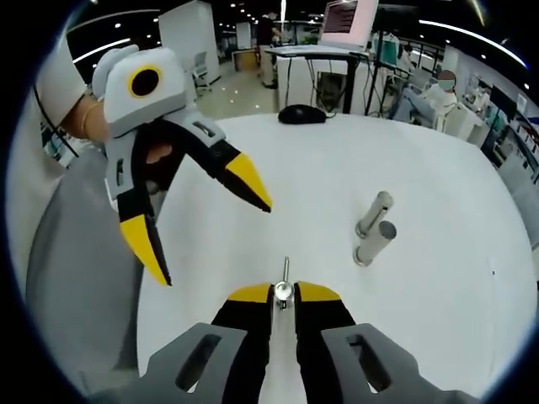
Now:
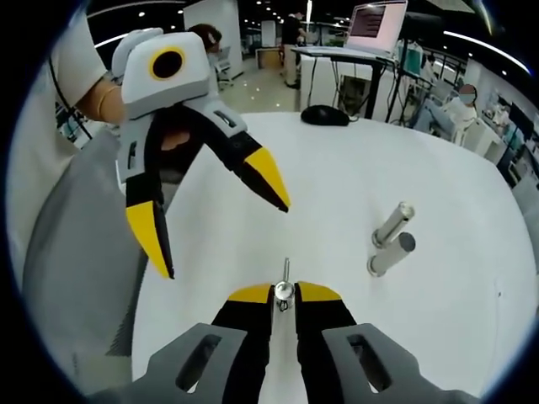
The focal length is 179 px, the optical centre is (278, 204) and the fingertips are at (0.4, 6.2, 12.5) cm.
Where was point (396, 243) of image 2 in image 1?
[377, 232]
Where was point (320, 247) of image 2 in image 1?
[306, 242]
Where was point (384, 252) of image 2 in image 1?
[367, 241]
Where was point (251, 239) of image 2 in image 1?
[241, 241]
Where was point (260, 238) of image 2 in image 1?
[249, 240]
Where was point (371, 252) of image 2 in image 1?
[356, 243]
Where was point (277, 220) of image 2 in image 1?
[263, 221]
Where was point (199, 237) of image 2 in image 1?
[190, 244]
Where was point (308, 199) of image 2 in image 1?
[290, 197]
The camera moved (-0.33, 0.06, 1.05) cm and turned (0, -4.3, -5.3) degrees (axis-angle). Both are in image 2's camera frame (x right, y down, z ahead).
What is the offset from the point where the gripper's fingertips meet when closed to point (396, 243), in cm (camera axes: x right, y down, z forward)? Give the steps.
Same point in image 1: (377, 232)
Lens distortion: too large to triangulate
Estimated depth ≈ 12.4 cm
Right of the camera ≈ 9.9 cm
Down from the camera ≈ 3.3 cm
From the fingertips = (right, down, depth) − fingertips = (9.9, 3.3, 12.4) − (0.4, 6.2, 12.5) = (9.5, -2.9, -0.1) cm
Between the fingers? no
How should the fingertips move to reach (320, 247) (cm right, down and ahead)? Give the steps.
Same point in image 1: (306, 242)
Lens distortion: small
Without the rotation = (306, 242) rotated by (0, 4.3, 5.3) degrees = (316, 246)
Parallax in x = 316 − 320 = -4 px, too small to triangulate
Estimated depth ≈ 19.0 cm
Right of the camera ≈ 4.6 cm
Down from the camera ≈ 4.7 cm
From the fingertips = (right, down, depth) − fingertips = (4.6, 4.7, 19.0) − (0.4, 6.2, 12.5) = (4.2, -1.5, 6.5) cm
Between the fingers? no
